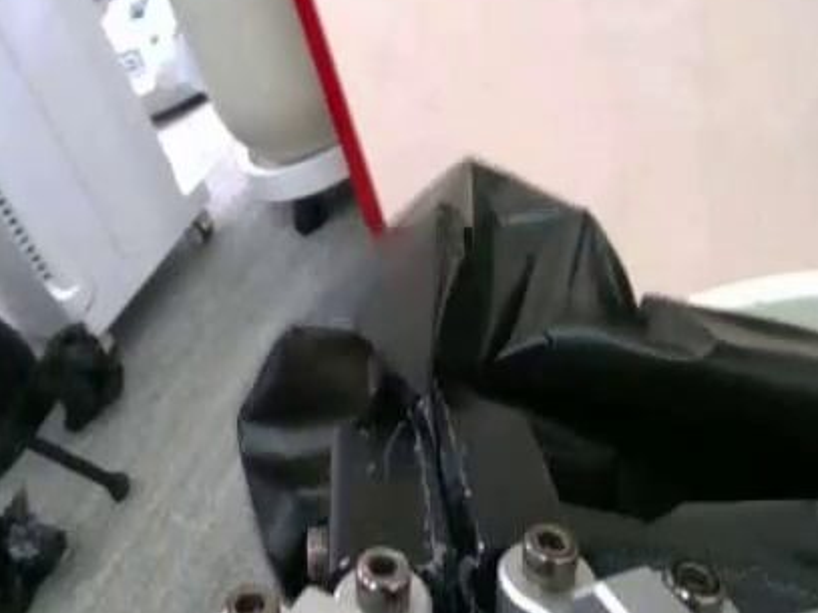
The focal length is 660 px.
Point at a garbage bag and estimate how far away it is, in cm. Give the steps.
Pixel: (79, 372)
Endpoints: (51, 397), (103, 350)
Apparent span = √((103 − 51)² + (397 − 350)²) = 70 px
Real span ≈ 11.1 cm
Distance from the camera = focal length × real span / apparent span = 660 × 11.1 / 70 = 104.7 cm
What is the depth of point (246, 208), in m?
1.328
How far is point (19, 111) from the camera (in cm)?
100.4
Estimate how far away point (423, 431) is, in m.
0.121
